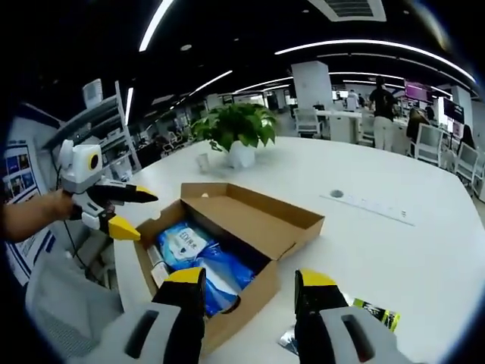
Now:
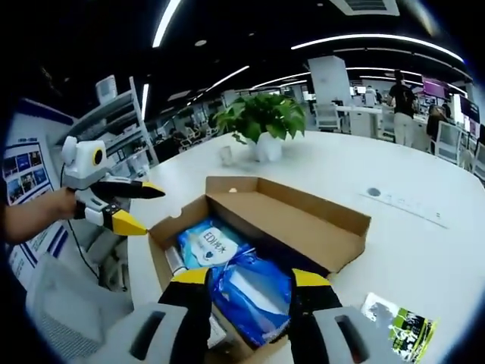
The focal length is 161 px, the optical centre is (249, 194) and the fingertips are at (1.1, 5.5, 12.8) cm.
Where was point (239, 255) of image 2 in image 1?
[206, 249]
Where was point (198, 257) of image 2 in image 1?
[174, 252]
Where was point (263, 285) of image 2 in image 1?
[222, 271]
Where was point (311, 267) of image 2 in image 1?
[258, 257]
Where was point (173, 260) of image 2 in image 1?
[154, 256]
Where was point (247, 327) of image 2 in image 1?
[211, 306]
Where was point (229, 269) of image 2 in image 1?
[197, 260]
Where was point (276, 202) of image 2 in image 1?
[242, 205]
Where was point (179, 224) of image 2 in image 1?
[159, 225]
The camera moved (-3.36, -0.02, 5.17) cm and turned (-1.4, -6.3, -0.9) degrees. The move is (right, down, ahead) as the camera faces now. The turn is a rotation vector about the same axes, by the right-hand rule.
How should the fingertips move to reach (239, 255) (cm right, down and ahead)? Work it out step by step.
Same point in image 1: (206, 249)
Lens distortion: too large to triangulate
Depth by eye ~ 22.7 cm
Right of the camera ~ -1.5 cm
Down from the camera ~ 9.0 cm
Offset = (right, down, depth) - fingertips = (-1.5, 9.0, 22.7) - (1.1, 5.5, 12.8) = (-2.6, 3.5, 9.9) cm
Between the fingers? no
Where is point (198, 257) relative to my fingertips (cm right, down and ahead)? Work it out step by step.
Same point in image 1: (174, 252)
Lens distortion: too large to triangulate
Depth by eye ~ 26.2 cm
Right of the camera ~ -9.2 cm
Down from the camera ~ 11.2 cm
Offset = (right, down, depth) - fingertips = (-9.2, 11.2, 26.2) - (1.1, 5.5, 12.8) = (-10.3, 5.7, 13.4) cm
Between the fingers? no
